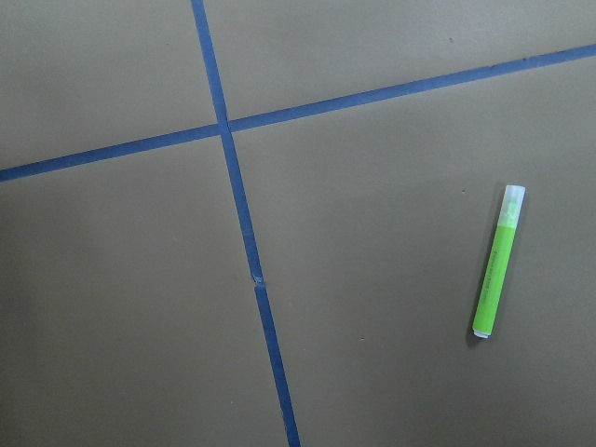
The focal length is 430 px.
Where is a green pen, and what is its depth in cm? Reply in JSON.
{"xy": [495, 263], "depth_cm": 37.3}
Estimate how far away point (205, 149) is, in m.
0.370
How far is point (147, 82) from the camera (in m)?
0.368
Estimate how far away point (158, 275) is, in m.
0.372
